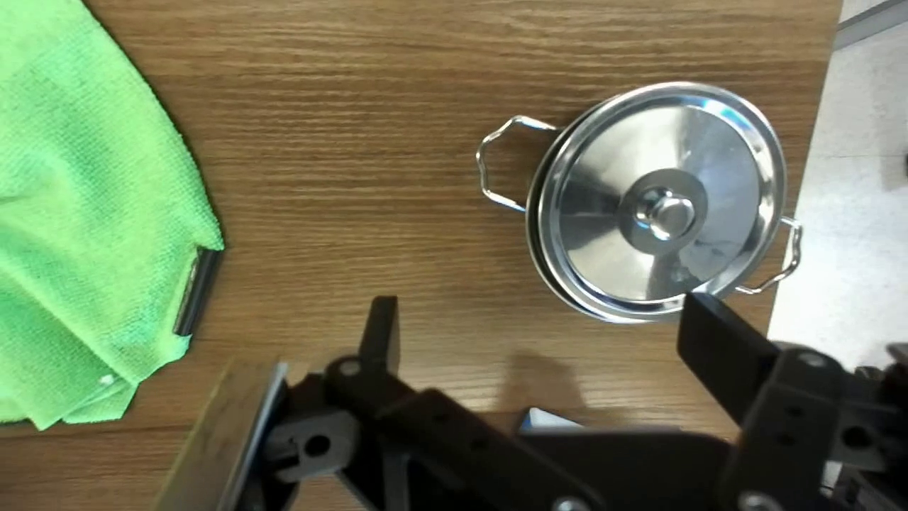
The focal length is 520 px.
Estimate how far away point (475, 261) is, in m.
0.256
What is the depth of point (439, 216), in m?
0.247
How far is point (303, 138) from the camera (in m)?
0.234
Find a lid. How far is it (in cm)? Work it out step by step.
Location: (602, 166)
Edge pixels: (539, 250), (780, 149)
Span in the image = √((780 − 539)² + (250 − 149)²) = 261 px
True span ≈ 10.8 cm
Depth = focal length × true span / span in the image = 520 × 10.8 / 261 = 21.5 cm
